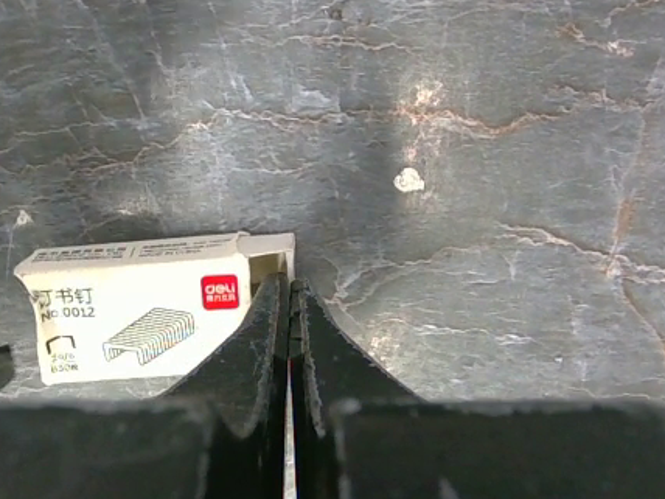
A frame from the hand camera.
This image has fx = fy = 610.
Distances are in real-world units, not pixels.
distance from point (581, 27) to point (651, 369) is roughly 91 mm
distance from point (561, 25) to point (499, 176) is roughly 36 mm
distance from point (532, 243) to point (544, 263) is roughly 6 mm
